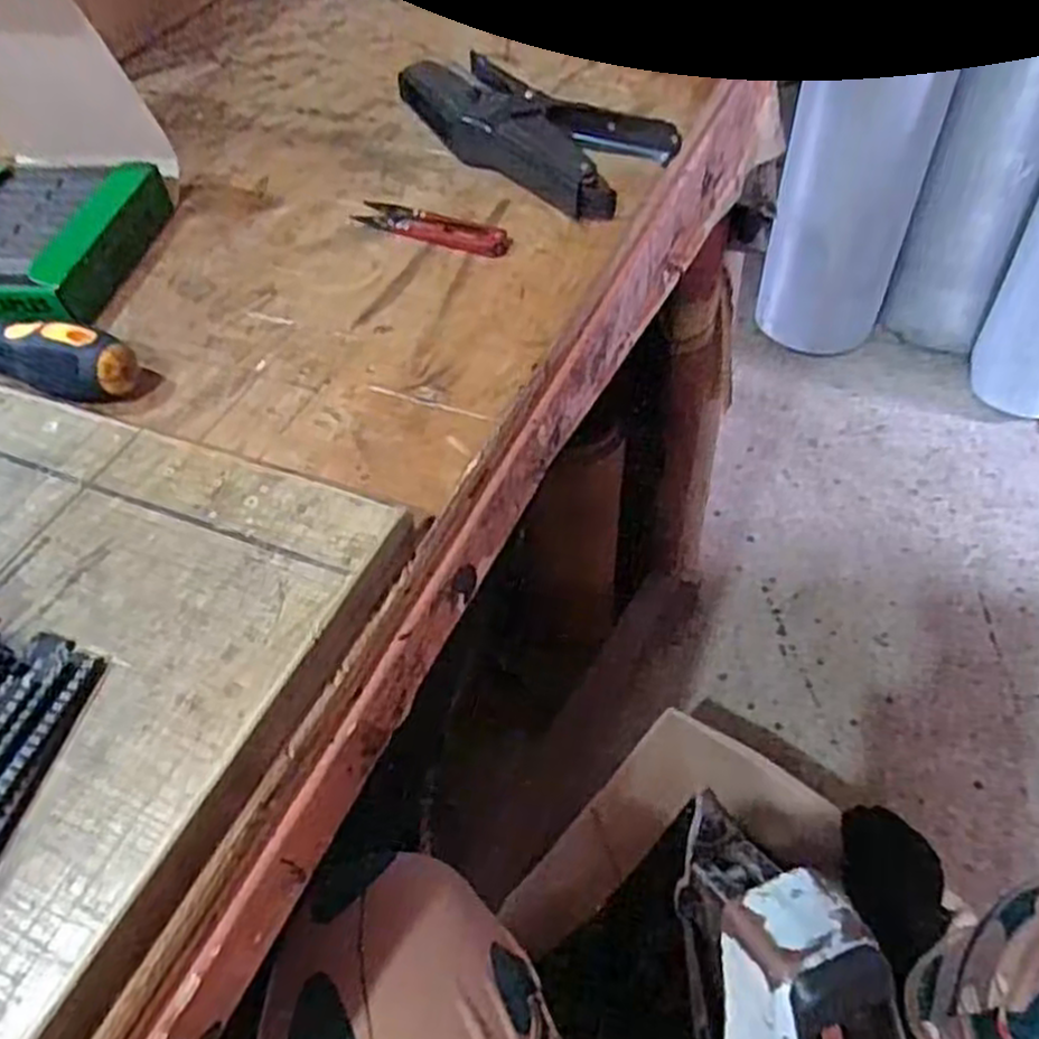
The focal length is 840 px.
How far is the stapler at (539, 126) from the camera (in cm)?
51.4
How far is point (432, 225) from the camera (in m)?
0.470
